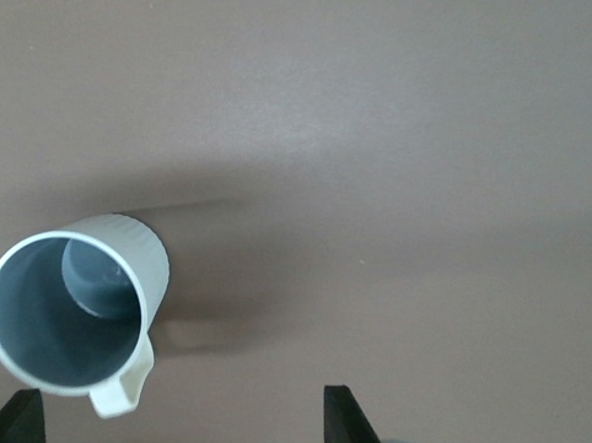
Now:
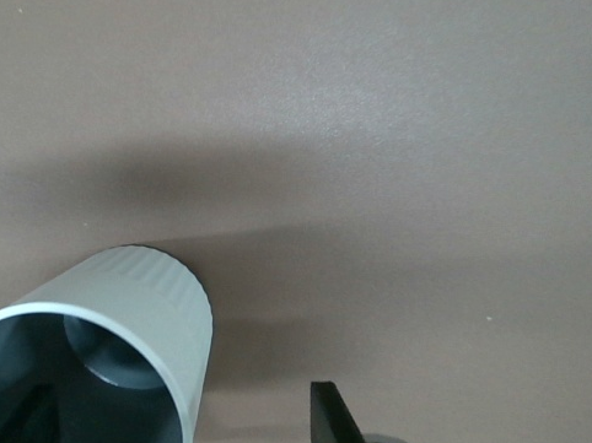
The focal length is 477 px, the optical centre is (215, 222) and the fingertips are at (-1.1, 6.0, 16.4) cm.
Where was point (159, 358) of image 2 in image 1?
[128, 266]
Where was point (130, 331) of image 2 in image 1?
[110, 249]
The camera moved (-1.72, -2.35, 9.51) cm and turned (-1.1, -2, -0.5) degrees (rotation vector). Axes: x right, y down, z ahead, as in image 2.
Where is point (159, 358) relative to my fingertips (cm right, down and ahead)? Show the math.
Same point in image 1: (128, 266)
Lens distortion: small
With the camera's turn undone = (128, 266) rotated by (1.1, 2, 0.5) degrees = (145, 256)
Shift in y = 256 - 358 = -102 px
Pixels from centre = 256 - 222 = 34 px
Depth = (focal length * move down - pixels from centre * move ahead) / shift = (477 * (-2.35) - 34 * 9.51) / (-102) = (-1120.95 - 323.34) / (-102) = -1444.29 / (-102) = 14.2 cm
Right of the camera = (x - centre x) * depth / focal length = (159 - 215) * 14.2 / 477 = -1.7 cm
Down from the camera = (y - centre y) * depth / focal length = (358 - 222) * 14.2 / 477 = 4.0 cm
From the fingertips = (right, down, depth) - fingertips = (-1.7, 4.0, 14.2) - (-1.1, 6.0, 16.4) = (-0.6, -2.0, -2.2) cm
Between the fingers? no
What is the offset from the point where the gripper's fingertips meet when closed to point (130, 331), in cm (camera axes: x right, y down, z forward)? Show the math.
Same point in image 1: (110, 249)
Lens distortion: small
With the camera's turn undone = (110, 249) rotated by (1.1, 2, 0.5) degrees = (127, 239)
Shift in y = 239 - 331 = -92 px
Pixels from centre = 239 - 222 = 17 px
Depth = (focal length * move down - pixels from centre * move ahead) / shift = (477 * (-2.35) - 17 * 9.51) / (-92) = (-1120.95 - 161.67) / (-92) = -1282.62 / (-92) = 13.9 cm
Right of the camera = (x - centre x) * depth / focal length = (130 - 215) * 13.9 / 477 = -2.5 cm
Down from the camera = (y - centre y) * depth / focal length = (331 - 222) * 13.9 / 477 = 3.2 cm
From the fingertips = (right, down, depth) - fingertips = (-2.5, 3.2, 13.9) - (-1.1, 6.0, 16.4) = (-1.4, -2.8, -2.5) cm
Between the fingers? no
